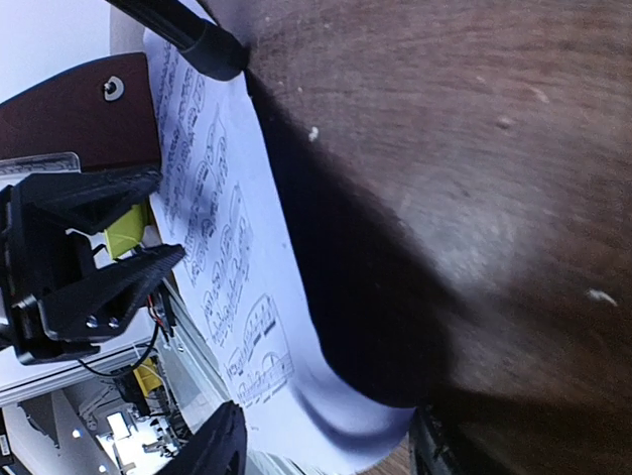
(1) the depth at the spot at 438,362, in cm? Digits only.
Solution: 8.2
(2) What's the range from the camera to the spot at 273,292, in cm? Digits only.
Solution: 13.5
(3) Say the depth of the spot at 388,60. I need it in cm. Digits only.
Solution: 7.1
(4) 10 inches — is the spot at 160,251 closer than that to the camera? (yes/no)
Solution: Yes
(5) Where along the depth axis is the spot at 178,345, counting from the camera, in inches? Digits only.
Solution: 14.8
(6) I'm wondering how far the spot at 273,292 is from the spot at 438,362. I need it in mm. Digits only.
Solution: 73
